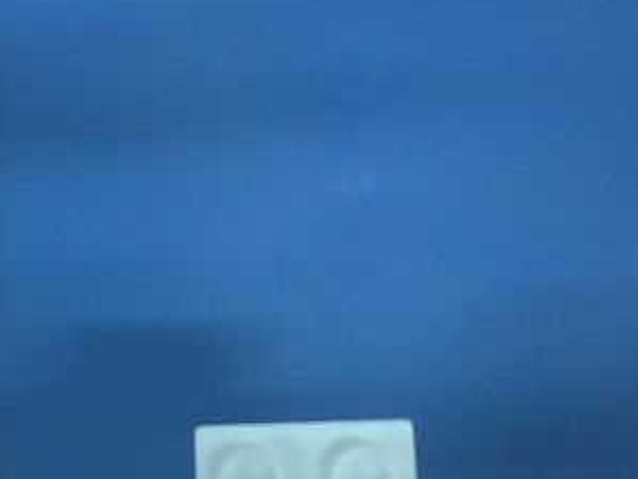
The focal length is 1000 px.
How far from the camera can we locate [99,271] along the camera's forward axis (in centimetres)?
22.9

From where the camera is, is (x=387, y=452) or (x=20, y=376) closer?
(x=387, y=452)

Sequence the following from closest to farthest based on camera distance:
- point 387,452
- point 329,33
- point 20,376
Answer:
point 387,452, point 20,376, point 329,33

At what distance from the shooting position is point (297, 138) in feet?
0.79

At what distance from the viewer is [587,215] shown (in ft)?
0.78

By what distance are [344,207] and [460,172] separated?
2.9cm

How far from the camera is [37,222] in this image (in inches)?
9.11

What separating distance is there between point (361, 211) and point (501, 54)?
5.3cm

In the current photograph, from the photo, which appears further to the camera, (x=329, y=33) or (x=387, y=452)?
(x=329, y=33)

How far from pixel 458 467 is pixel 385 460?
8.1 centimetres

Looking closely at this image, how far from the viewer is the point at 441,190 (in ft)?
0.78

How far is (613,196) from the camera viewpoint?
9.42 inches

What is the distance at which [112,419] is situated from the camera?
0.723ft

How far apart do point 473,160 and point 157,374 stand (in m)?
0.09

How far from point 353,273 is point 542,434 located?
0.05m

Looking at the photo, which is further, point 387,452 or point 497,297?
point 497,297

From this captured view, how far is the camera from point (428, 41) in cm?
24.8

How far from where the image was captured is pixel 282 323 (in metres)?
0.23

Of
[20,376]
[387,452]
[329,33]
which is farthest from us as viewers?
[329,33]

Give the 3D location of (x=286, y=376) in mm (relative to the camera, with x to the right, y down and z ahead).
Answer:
(-7, 31, 225)

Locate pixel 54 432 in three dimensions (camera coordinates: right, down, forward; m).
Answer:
(-0.059, 0.043, 0.219)

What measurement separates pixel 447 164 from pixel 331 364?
5.5 cm

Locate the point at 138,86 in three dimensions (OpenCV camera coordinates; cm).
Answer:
(-4.4, -3.8, 24.2)
